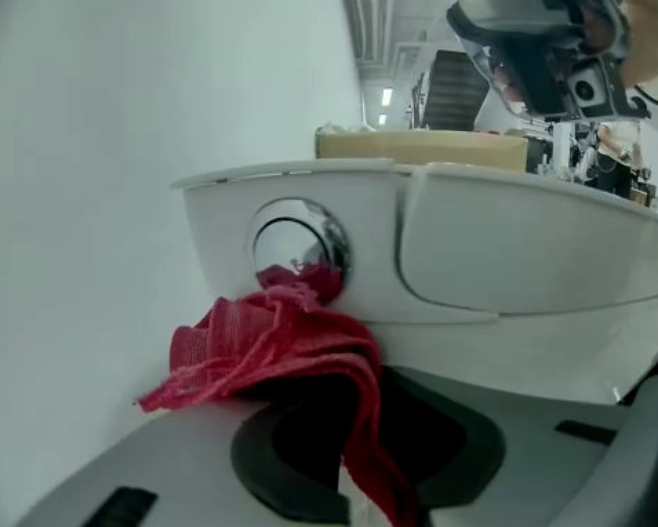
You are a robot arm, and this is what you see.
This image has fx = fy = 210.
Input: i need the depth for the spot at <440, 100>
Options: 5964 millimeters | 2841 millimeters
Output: 2841 millimeters
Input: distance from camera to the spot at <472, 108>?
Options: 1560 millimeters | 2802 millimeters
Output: 2802 millimeters
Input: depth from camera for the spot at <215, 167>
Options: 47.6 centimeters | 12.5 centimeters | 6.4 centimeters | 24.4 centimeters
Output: 24.4 centimeters
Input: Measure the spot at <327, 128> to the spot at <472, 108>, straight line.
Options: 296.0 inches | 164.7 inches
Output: 164.7 inches
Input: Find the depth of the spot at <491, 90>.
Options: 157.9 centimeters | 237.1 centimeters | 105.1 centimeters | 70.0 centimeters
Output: 237.1 centimeters
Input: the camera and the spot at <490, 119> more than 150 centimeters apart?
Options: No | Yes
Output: Yes
